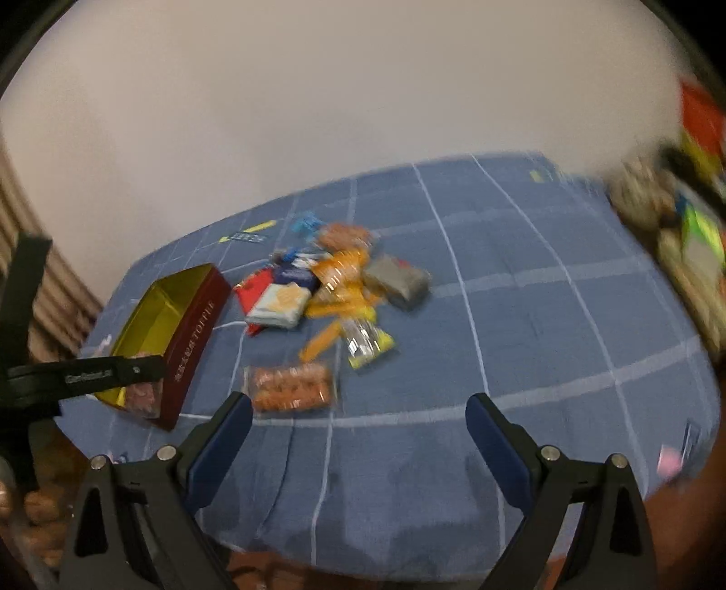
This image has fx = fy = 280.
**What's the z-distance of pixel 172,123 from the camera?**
About 40.7 centimeters.

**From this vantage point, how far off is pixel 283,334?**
That's 29.1 centimeters.

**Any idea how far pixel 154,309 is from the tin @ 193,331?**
Around 18.6 centimeters.

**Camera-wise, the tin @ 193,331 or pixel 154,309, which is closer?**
Closer: the tin @ 193,331

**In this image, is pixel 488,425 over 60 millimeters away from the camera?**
Yep.

